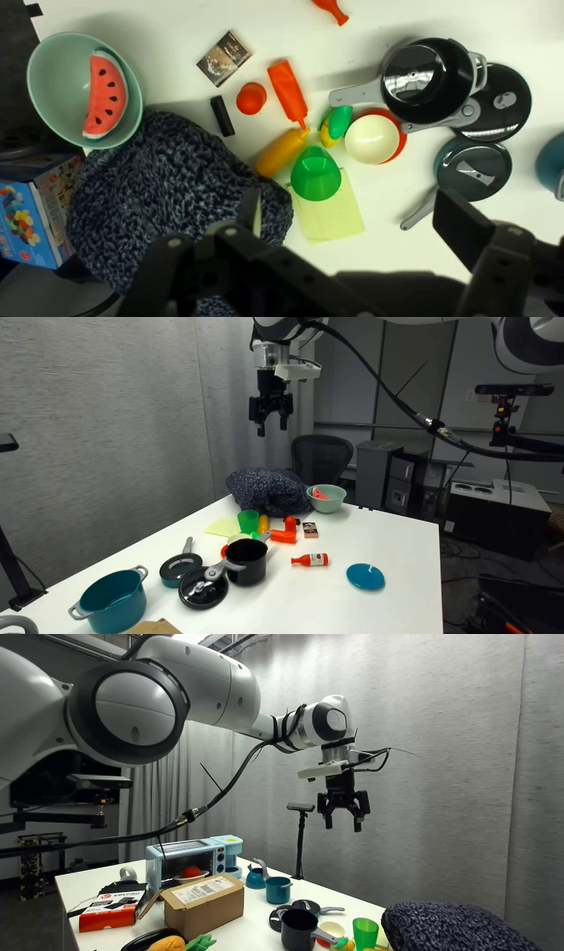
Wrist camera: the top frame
distance from camera to the black pot located at column 425, row 81?
(A) 48.3 centimeters
(B) 12.2 centimeters
(C) 24.3 centimeters
(D) 96.2 centimeters
A
Can you estimate how long the watermelon plushie located at column 107, row 96 is?
(A) 11.3 centimeters
(B) 5.8 centimeters
A
